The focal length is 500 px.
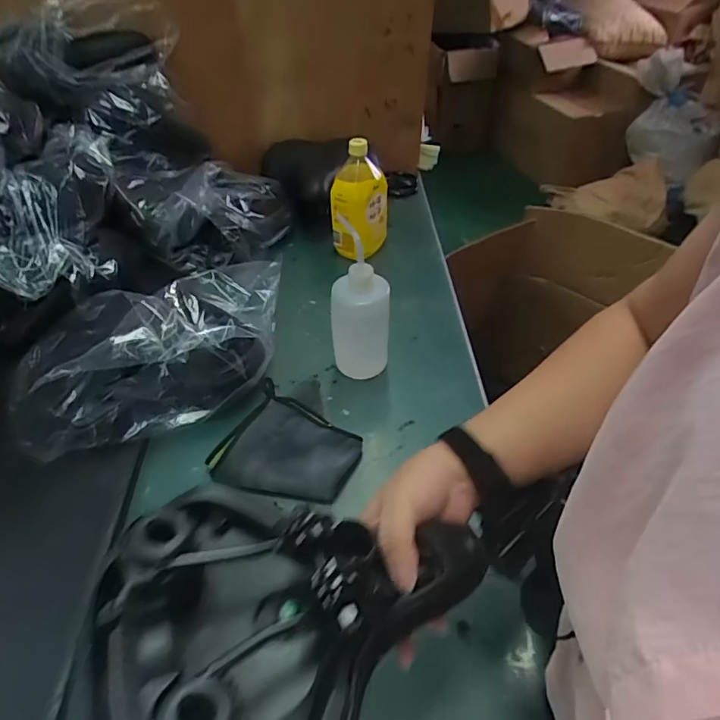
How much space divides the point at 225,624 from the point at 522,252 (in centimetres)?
97.1

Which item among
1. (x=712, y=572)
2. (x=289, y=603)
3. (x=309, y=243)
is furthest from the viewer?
(x=309, y=243)

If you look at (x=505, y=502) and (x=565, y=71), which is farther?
(x=565, y=71)

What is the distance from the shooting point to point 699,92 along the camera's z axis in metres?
1.838

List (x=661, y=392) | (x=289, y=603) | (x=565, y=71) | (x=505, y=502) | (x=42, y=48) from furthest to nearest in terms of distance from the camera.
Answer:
1. (x=565, y=71)
2. (x=42, y=48)
3. (x=505, y=502)
4. (x=289, y=603)
5. (x=661, y=392)

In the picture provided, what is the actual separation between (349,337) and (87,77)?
22.21 inches

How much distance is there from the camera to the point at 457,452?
14.87 inches

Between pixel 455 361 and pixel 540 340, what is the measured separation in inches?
22.76

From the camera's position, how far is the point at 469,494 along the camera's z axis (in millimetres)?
369

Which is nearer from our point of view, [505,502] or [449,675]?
[505,502]

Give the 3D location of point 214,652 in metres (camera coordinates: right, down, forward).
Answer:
(-0.082, 0.165, 0.279)

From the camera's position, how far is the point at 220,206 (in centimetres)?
78.2

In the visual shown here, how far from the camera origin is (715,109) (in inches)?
73.35

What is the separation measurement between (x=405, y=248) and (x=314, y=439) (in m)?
0.563

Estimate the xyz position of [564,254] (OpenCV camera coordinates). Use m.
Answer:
(0.441, -0.228, 1.071)

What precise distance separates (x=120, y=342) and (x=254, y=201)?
40.0 centimetres

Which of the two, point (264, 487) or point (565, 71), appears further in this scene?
point (565, 71)

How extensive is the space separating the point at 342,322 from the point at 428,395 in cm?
15.9

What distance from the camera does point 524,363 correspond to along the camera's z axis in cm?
128.4

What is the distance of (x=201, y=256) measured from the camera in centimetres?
89.7

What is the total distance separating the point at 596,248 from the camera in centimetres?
104.6

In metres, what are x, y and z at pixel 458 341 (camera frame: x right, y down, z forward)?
(0.159, -0.030, 0.805)

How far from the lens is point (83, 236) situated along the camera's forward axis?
0.724m
